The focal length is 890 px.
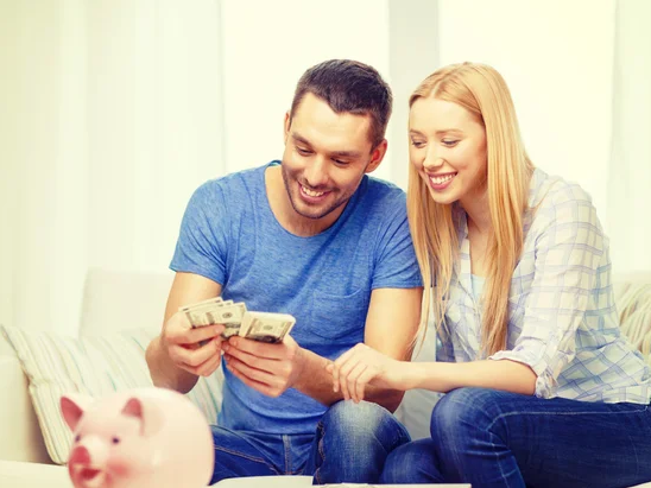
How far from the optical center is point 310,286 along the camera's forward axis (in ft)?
6.86

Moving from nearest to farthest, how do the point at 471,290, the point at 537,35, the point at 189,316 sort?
the point at 189,316 < the point at 471,290 < the point at 537,35

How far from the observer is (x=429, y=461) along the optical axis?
5.69 feet

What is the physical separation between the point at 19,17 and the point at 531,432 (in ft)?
10.1

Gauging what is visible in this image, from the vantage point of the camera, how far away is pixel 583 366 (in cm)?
183

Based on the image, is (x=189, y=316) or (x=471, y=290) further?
(x=471, y=290)

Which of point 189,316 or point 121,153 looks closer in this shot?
point 189,316

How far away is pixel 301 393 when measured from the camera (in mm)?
2089

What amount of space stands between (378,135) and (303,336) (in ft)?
1.65

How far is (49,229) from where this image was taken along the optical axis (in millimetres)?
3817

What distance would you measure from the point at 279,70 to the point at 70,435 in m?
1.95

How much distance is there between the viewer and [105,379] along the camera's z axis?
214cm

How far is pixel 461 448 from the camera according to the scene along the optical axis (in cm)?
159

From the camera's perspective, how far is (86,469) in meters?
1.13

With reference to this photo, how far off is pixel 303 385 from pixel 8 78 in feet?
8.42

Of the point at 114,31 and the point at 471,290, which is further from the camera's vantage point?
the point at 114,31

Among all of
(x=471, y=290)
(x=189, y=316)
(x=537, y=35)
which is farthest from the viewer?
(x=537, y=35)

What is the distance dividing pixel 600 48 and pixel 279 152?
1308 mm

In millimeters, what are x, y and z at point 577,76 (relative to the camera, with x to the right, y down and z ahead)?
(973, -646, 3425)

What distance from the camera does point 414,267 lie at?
81.4 inches

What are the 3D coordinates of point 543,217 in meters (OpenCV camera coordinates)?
(0.45, -0.05, 1.82)

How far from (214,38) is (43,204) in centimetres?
104

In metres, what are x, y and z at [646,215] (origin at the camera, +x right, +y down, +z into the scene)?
(1.24, -0.11, 3.43)
